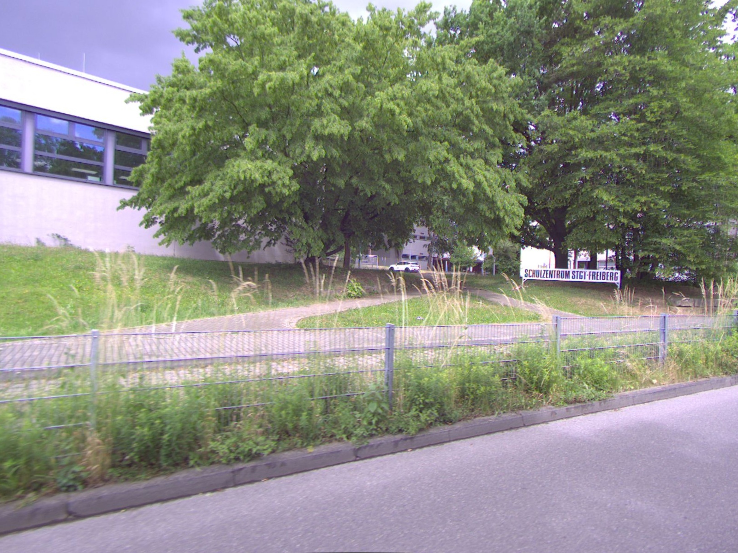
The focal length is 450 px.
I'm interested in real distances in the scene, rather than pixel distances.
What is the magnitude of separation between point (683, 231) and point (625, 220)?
2322 millimetres

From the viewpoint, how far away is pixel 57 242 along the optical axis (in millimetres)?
16048

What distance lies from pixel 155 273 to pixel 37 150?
10.7 metres

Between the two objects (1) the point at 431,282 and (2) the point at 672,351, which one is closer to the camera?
(2) the point at 672,351

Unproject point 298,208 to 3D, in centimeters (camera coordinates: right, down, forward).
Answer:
(-233, -213, 1484)

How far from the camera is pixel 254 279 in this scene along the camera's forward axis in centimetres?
1532

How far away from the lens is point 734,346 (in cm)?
774

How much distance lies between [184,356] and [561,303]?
49.2 ft

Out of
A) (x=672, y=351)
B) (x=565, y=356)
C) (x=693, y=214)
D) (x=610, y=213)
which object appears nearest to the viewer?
(x=565, y=356)

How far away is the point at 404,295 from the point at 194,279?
6.82 metres

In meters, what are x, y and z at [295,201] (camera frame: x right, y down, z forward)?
(-2.44, -2.38, 14.95)

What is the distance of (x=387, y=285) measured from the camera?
18609mm

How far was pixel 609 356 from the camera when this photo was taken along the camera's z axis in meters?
6.20

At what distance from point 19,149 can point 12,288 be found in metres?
11.4

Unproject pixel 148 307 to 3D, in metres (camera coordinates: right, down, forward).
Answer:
(-5.45, 0.73, 11.08)

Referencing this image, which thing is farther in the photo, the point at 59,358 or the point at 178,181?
the point at 178,181

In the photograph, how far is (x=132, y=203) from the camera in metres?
18.7

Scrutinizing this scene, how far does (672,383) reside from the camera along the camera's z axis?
6.34 meters

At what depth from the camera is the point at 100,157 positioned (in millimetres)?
20405

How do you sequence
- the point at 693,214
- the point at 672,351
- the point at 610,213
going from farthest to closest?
the point at 610,213 > the point at 693,214 > the point at 672,351

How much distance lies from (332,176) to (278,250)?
531 inches

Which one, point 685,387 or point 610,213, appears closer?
point 685,387

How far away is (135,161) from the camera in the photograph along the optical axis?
58.0ft
